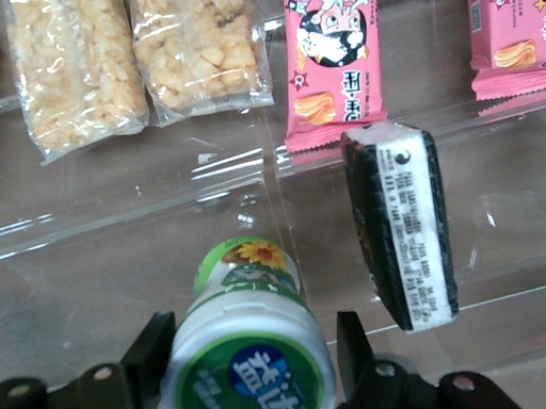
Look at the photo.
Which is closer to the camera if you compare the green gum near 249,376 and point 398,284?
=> green gum near 249,376
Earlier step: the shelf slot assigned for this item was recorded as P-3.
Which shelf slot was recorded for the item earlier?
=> The recorded shelf slot was P-3.
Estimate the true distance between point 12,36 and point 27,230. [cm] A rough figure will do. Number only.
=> 13
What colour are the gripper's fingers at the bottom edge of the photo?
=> The gripper's fingers are black.
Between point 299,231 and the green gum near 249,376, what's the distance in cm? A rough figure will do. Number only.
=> 17
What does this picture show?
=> A black gripper is at a white and green container on a clear plastic surface, with pink snack packets, bags of pale crunchy snacks and a dark package with a barcode label nearby.
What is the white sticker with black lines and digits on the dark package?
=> It is a barcode label.
